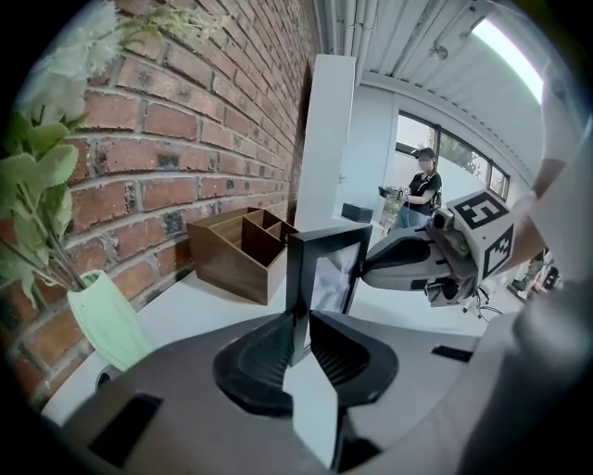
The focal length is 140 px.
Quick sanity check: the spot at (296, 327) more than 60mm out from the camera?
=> Yes
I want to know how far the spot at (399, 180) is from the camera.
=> ~1936mm
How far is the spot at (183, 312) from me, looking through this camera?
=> ~166mm
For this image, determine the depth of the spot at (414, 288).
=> ~132mm
